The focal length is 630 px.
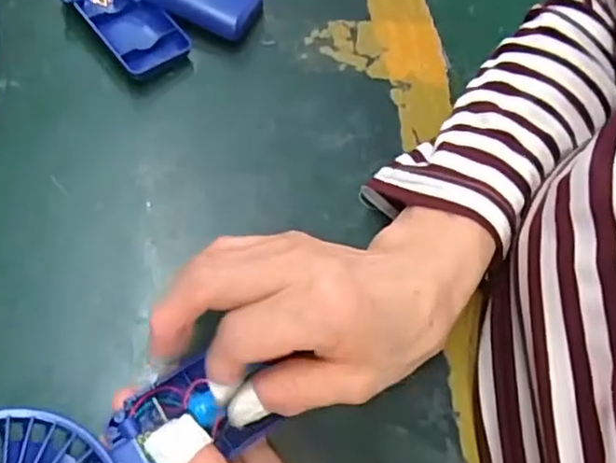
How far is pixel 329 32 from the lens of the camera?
0.399 meters

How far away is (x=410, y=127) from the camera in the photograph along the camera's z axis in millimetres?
382

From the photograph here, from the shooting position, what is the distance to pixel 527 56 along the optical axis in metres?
0.341

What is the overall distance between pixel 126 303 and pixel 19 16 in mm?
207

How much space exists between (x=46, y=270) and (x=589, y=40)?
0.306m

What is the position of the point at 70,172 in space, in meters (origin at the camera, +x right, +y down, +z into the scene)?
(-0.134, -0.033, 0.340)

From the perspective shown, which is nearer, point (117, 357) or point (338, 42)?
point (117, 357)

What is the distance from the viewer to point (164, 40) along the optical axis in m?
0.371

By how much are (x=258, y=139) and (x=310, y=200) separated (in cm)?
4.8

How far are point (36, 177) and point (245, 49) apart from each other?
147 mm

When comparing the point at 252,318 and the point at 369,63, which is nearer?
the point at 252,318

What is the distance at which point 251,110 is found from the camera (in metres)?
0.372

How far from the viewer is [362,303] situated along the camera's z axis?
24.4 centimetres

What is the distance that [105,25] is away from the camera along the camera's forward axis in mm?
375

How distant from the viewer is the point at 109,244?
0.327m

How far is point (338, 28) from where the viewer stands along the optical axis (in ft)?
1.316

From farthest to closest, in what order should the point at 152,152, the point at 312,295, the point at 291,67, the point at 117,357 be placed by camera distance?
the point at 291,67, the point at 152,152, the point at 117,357, the point at 312,295

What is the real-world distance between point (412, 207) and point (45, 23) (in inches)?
10.07

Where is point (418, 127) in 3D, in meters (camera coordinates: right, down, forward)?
(0.066, -0.063, 0.383)

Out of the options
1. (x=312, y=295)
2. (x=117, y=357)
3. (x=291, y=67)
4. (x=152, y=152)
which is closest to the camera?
(x=312, y=295)

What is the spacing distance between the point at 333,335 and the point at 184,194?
0.144 meters

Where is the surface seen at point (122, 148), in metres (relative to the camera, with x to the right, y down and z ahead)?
(-0.107, -0.047, 0.349)

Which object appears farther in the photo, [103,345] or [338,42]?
[338,42]
